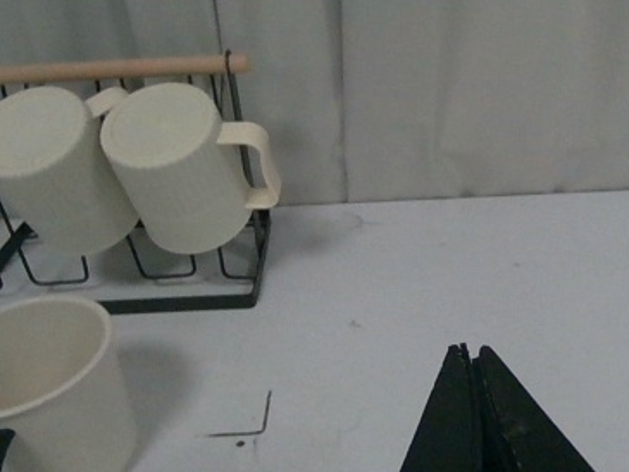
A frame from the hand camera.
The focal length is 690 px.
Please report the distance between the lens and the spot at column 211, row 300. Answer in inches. The camera is 21.0 inches from the spot at column 211, row 300.
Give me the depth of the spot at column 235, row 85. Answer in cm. The camera is 50.4 centimetres from the spot at column 235, row 85.
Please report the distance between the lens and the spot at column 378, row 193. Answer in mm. I'd say 645 millimetres.
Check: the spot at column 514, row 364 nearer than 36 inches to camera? Yep
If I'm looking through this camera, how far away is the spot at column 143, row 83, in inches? Somewhere near 20.8 inches.
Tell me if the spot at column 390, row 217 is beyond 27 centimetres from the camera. Yep
